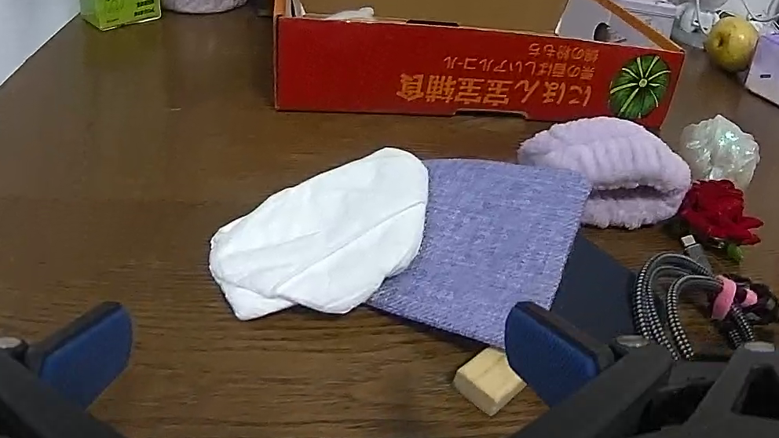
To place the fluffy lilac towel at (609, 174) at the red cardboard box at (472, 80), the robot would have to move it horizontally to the left in the image.
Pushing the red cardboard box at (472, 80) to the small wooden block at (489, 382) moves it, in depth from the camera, closer
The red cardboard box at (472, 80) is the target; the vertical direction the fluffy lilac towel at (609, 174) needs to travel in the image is up.
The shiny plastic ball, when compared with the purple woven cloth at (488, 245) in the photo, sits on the right.
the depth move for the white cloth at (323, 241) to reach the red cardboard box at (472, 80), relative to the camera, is farther
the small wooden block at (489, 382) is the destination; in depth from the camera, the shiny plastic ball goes closer
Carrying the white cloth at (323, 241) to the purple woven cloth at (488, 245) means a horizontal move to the right in the frame.
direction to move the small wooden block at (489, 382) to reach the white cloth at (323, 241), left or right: left
